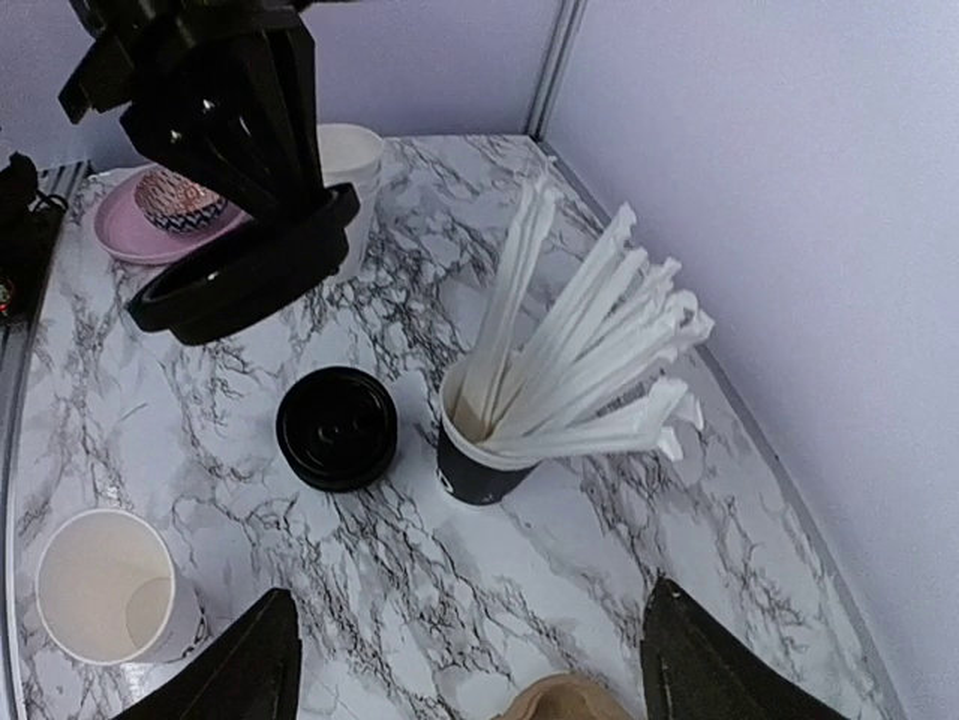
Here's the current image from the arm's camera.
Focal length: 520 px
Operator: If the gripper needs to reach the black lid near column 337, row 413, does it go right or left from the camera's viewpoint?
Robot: Left.
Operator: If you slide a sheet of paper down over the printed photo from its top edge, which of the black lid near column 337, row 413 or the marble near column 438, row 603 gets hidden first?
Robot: The black lid.
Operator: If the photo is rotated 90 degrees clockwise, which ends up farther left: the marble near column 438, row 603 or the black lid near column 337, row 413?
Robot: The marble.
